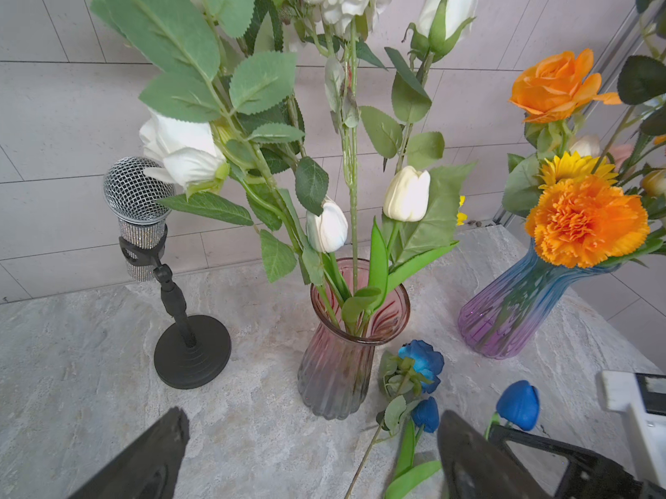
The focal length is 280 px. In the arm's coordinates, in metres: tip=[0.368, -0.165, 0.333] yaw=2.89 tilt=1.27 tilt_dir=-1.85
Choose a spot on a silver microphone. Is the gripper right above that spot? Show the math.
Silver microphone: pixel (137, 194)
Where the gripper would land: below the image
Offset right in the image ~ -0.135 m
Offset up in the image ~ 0.155 m
Image right, in the arm's axes = (cos(yaw), sin(yaw)) = (cos(2.89), sin(2.89)) = (-0.969, 0.249)
Image up, in the arm's axes = (-sin(yaw), cos(yaw)) = (-0.249, -0.969)
Move = offset right * image right + offset up * image up = -0.135 * (-0.969, 0.249) + 0.155 * (-0.249, -0.969) = (0.092, -0.184) m
Target = tip + move = (0.368, -0.165) + (0.092, -0.184) = (0.460, -0.349) m
Distance to move = sqrt(0.092**2 + (-0.184)**2) = 0.206 m
Lined up (within 0.02 m)? 0.206 >= 0.02, so no
